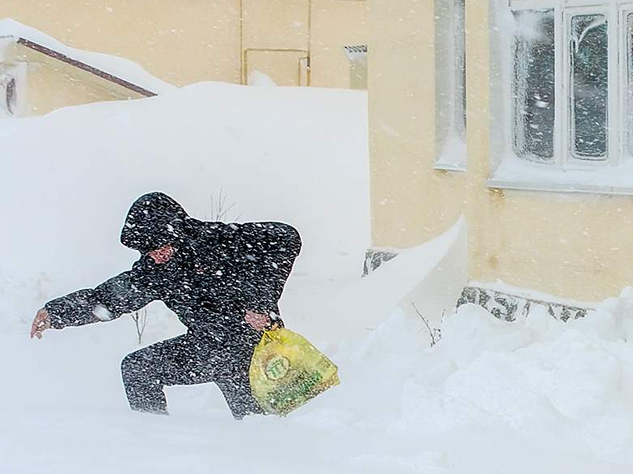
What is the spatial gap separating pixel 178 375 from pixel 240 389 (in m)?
0.29

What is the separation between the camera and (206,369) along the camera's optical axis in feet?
20.5

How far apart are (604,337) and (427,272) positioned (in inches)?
119

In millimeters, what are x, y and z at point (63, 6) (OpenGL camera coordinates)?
(-3471, 3176, -18804)

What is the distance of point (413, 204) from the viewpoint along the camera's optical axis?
11.6m

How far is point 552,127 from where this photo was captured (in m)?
9.46

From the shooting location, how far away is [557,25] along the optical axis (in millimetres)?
9249

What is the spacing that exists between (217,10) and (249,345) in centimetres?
1419

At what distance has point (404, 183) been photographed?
11702 millimetres

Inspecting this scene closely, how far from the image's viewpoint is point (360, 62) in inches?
748

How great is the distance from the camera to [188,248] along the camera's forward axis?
617 centimetres

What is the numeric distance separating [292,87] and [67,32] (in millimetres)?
3338

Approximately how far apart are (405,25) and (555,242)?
10.2 feet

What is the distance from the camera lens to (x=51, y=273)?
12.1 m

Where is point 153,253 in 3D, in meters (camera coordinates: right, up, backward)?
(-0.73, -0.07, -6.13)

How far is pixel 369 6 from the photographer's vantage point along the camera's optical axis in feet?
38.8

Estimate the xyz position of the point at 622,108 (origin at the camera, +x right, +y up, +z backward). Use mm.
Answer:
(2031, 855, -8920)
